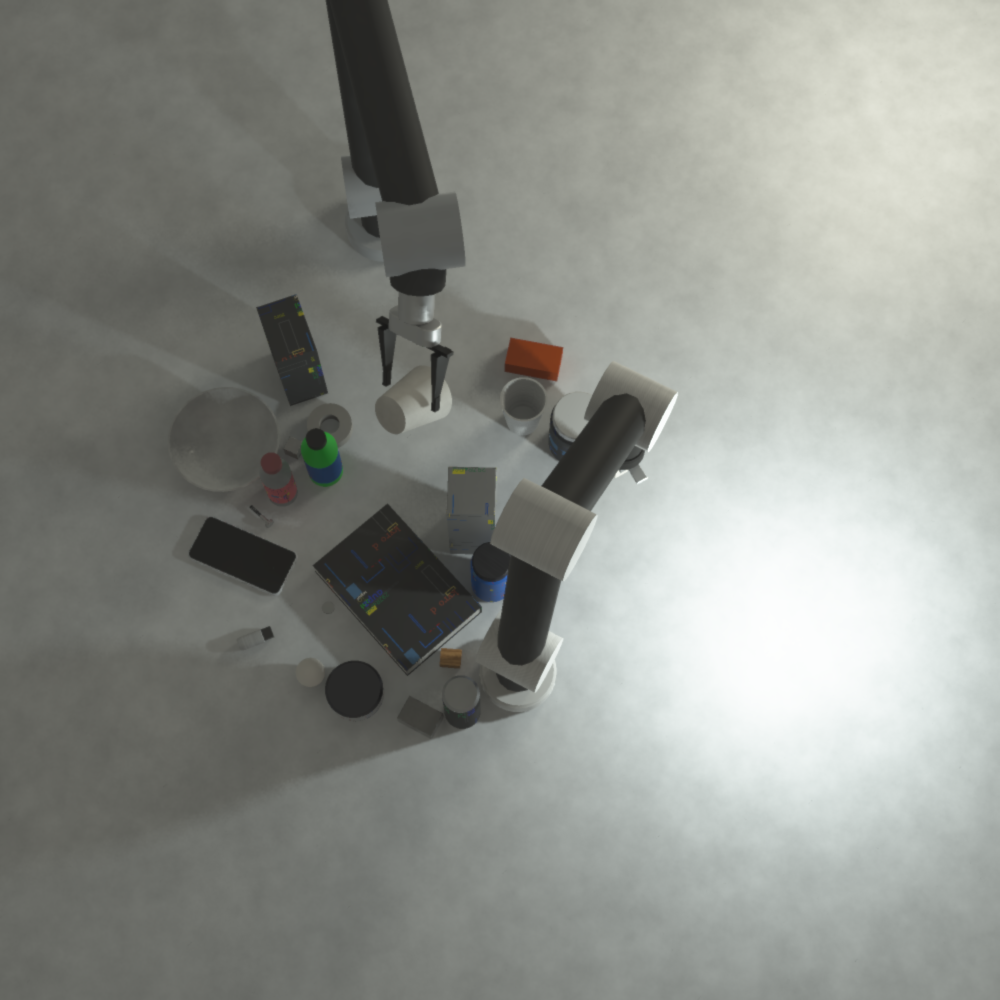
Depth to the can at pixel column 354, row 690, please. It's 7.5 feet away.
camera to the block at pixel column 533, row 359 distance pls Estimated at 8.1 feet.
From where this photo was taken, how far away is the phone at pixel column 243, row 555? Depth: 7.8 feet.
What distance separates the point at column 930, row 20 from the camera? Roughly 8.9 feet.
